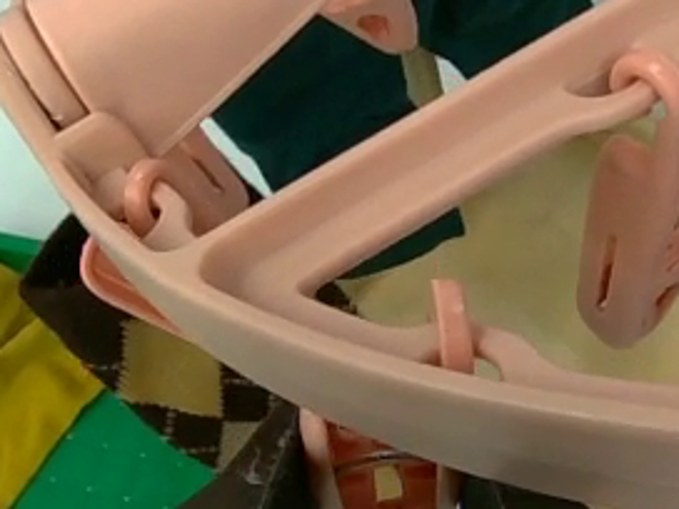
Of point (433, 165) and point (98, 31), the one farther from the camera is point (98, 31).
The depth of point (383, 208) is 13 centimetres.
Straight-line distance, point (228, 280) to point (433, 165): 3 centimetres.
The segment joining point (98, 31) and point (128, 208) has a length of 3 centimetres.
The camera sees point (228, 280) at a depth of 13 centimetres.
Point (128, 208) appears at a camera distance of 14 centimetres.
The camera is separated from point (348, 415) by 12 centimetres.
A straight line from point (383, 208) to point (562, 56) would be 3 centimetres long.
